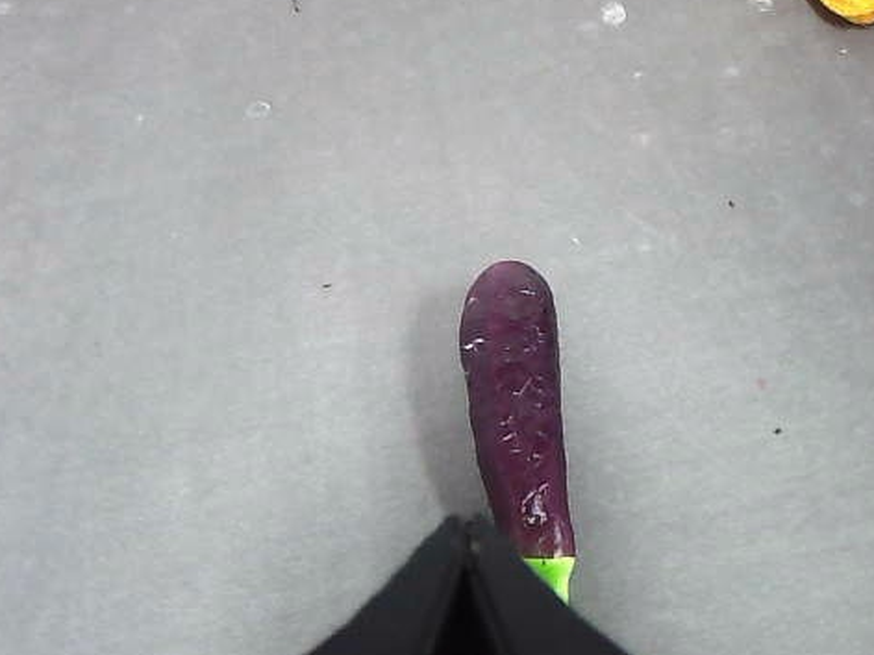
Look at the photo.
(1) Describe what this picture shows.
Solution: A black gripper points at a glossy purple eggplant with a bright green end on a speckled gray surface, with part of a yellow object in the top right corner.
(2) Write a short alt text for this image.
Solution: A shiny purple toy eggplant with a green end lies on a gray surface in front of a dark gripper.
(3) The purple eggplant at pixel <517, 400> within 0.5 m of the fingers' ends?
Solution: Yes
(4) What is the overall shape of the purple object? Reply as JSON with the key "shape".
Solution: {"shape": "long and narrow with a rounded end"}
